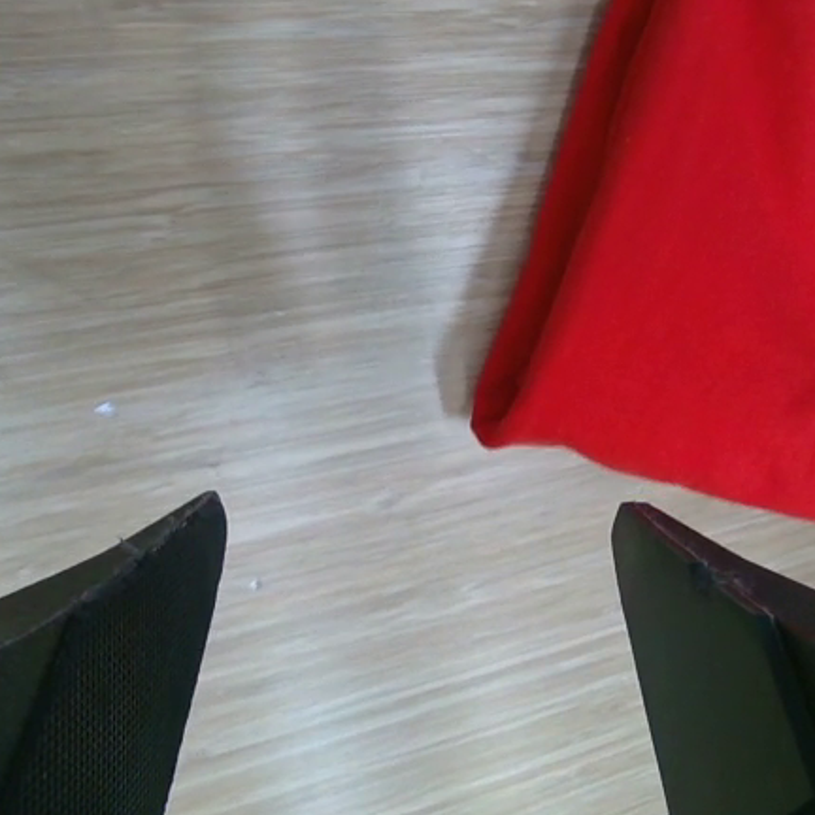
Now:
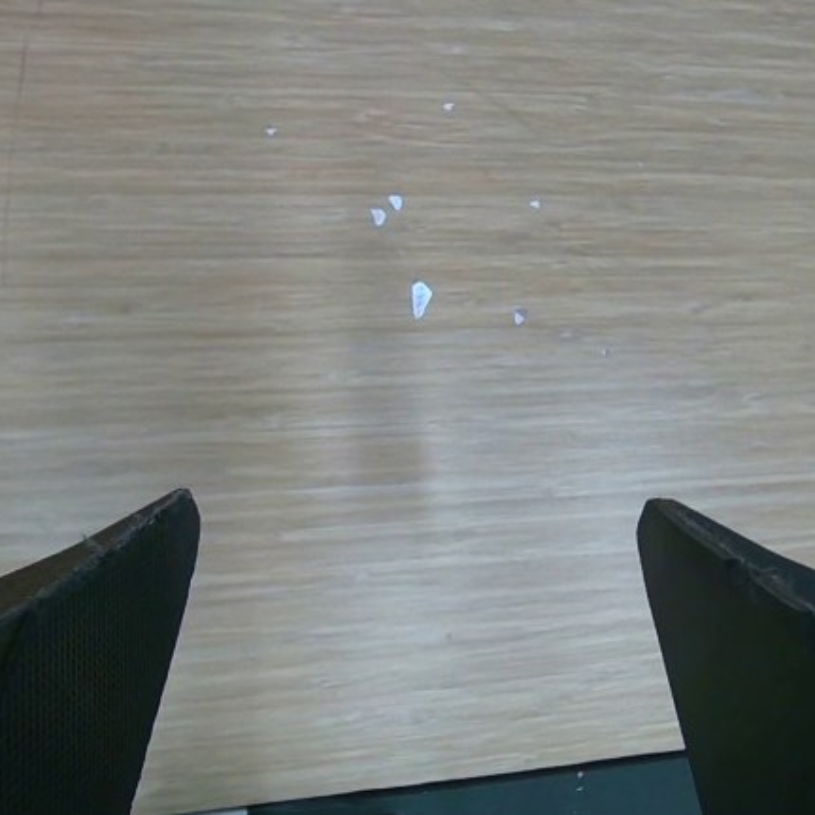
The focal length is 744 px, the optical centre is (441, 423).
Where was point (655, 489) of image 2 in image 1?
[346, 713]
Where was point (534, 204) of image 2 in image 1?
[104, 409]
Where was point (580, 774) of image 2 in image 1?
out of view
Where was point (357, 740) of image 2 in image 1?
out of view
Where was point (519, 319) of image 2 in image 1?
hidden
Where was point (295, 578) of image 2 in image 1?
out of view
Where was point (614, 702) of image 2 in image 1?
out of view
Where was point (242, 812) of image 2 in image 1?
out of view
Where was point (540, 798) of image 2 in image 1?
out of view
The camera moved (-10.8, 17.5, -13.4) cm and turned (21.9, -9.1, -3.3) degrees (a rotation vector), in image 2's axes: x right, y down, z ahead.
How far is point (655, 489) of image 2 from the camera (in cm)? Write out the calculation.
In image 1: (346, 713)
Lens distortion: small
Without the rotation = (346, 713) rotated by (-21.9, 9.1, 3.3) degrees = (426, 1111)
Parallax in y = 1111 − 489 = 622 px
Pixels from centre = 1111 − 423 = 688 px
Depth = (focal length × move down − pixels from centre × move ahead) ÷ parallax = (744 × 17.5 − 688 × (-13.4)) ÷ 622 = (13020 − (-9219.2)) ÷ 622 = 22239.2 ÷ 622 = 35.8 cm
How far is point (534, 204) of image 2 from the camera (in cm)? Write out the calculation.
In image 1: (104, 409)
Lens distortion: small
Without the rotation = (104, 409) rotated by (-21.9, 9.1, 3.3) degrees = (216, 681)
Parallax in y = 681 − 204 = 477 px
Pixels from centre = 681 − 423 = 258 px
Depth = (focal length × move down − pixels from centre × move ahead) ÷ parallax = (744 × 17.5 − 258 × (-13.4)) ÷ 477 = (13020 − (-3457.2)) ÷ 477 = 16477.2 ÷ 477 = 34.5 cm
